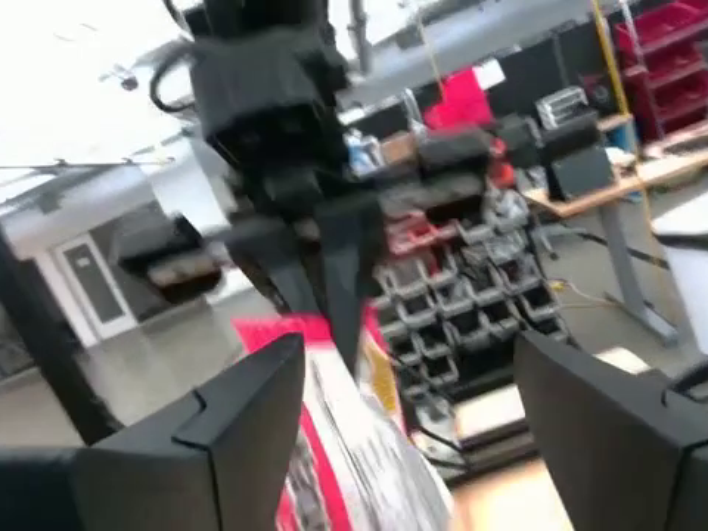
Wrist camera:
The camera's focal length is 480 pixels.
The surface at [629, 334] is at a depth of 2.3 metres.
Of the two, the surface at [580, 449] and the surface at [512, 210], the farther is the surface at [512, 210].
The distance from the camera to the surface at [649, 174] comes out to 2.0 metres.
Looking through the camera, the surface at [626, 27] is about 4.3 metres away.
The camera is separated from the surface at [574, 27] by 4.4 metres.
